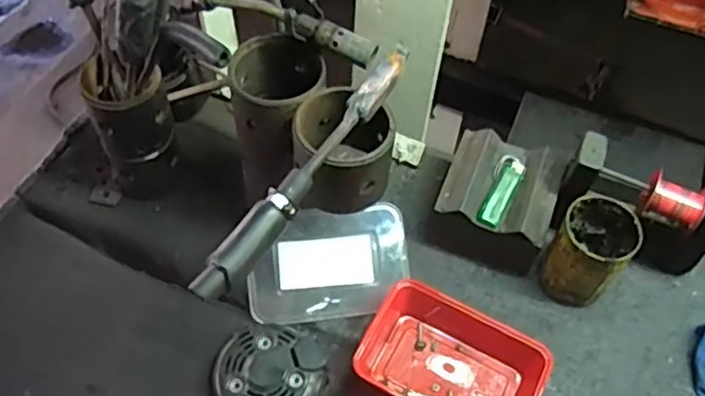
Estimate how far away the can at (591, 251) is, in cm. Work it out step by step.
Edges: (617, 201), (564, 304)
Real span ~ 12.4 cm
Span in the image = sqrt((617 - 564)**2 + (304 - 201)**2) = 116 px
Focal length ~ 660 px
Depth = focal length * real span / span in the image = 660 * 12.4 / 116 = 70.6 cm
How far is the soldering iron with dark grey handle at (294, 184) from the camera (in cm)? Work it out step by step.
Edges: (405, 58), (200, 298)
Real span ~ 25.6 cm
Span in the image = sqrt((405 - 200)**2 + (298 - 58)**2) = 316 px
Depth = focal length * real span / span in the image = 660 * 25.6 / 316 = 53.5 cm
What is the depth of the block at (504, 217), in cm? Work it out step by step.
Edges: (546, 146), (503, 271)
Real span ~ 15.1 cm
Span in the image = sqrt((546 - 503)**2 + (271 - 146)**2) = 132 px
Depth = focal length * real span / span in the image = 660 * 15.1 / 132 = 75.5 cm
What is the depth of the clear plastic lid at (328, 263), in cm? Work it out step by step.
Edges: (248, 274), (409, 274)
Real span ~ 17.6 cm
Span in the image = 409 - 248 = 161 px
Depth = focal length * real span / span in the image = 660 * 17.6 / 161 = 72.1 cm
